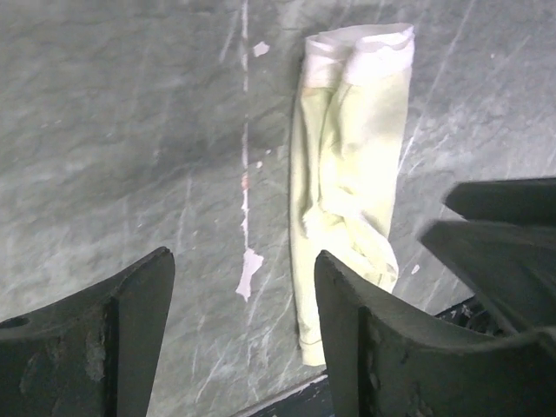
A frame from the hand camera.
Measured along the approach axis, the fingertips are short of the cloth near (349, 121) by 8.3 centimetres.
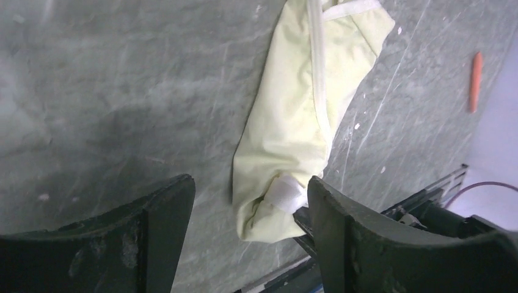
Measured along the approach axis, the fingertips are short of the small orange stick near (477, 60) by 27.6 centimetres.
